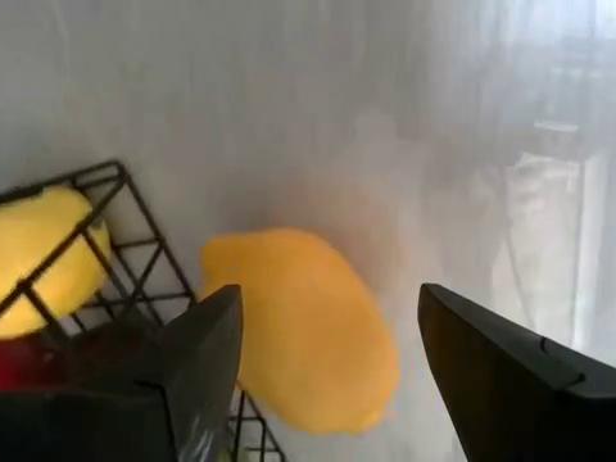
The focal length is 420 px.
- Can you measure the orange-yellow fruit at (300,326) to the yellow lemon at (5,254)?
Options: 216 mm | 455 mm | 102 mm
- 102 mm
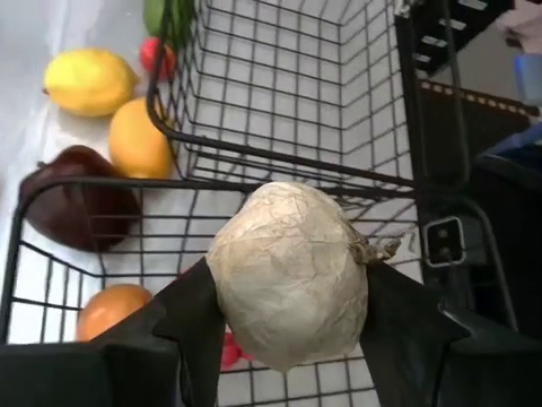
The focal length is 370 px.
- Can you measure point (287,140) to the white garlic at (288,271)?
Options: 209 mm | 302 mm | 435 mm
- 302 mm
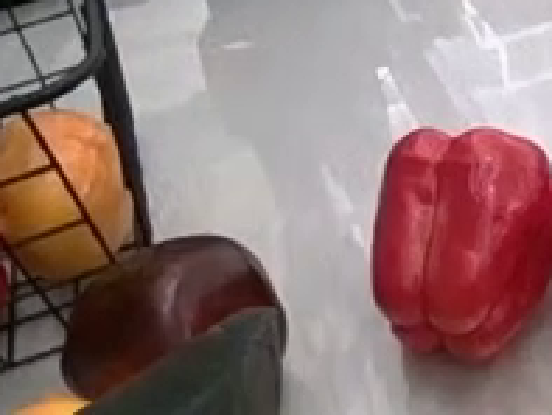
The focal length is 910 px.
- Can you measure point (511,298) to the red pepper at (466,234)?
Options: 15 mm | 28 mm
- 28 mm
